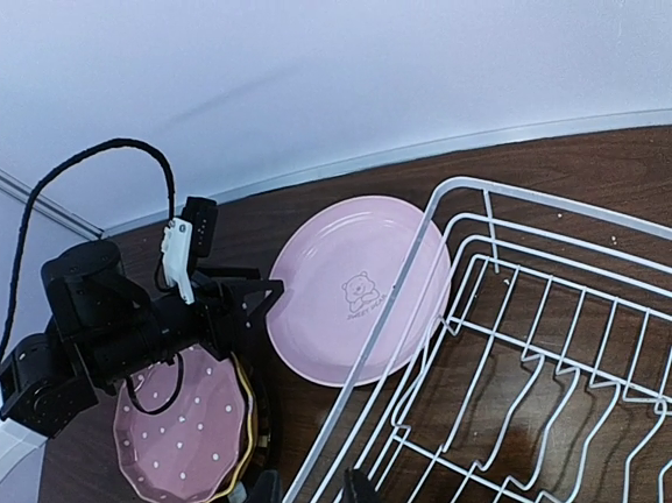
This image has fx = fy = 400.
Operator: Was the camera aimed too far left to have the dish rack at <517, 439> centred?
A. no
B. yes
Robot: B
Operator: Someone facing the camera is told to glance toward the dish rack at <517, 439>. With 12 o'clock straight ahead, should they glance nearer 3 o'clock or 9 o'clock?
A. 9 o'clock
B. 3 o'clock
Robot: A
